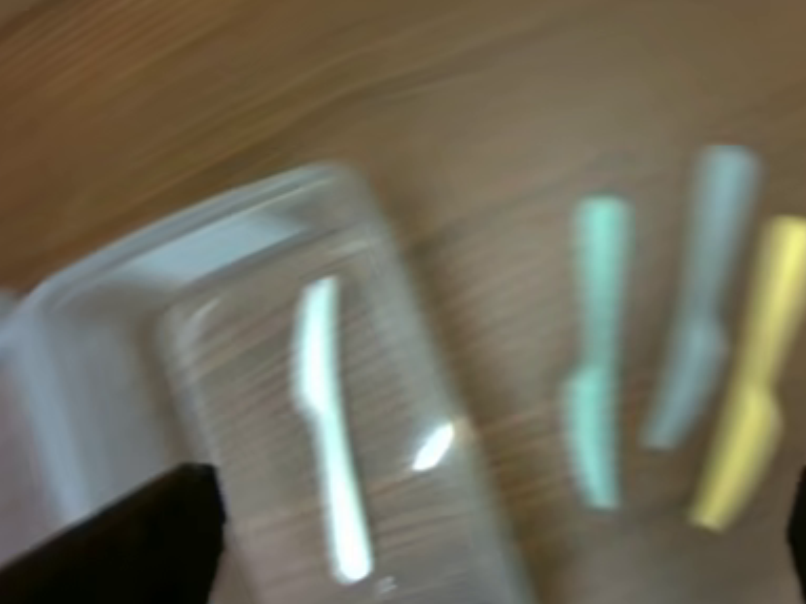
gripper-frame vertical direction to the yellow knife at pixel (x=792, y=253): down
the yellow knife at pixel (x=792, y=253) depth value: 37.7 centimeters
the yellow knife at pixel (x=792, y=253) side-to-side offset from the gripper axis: 16.3 centimeters right
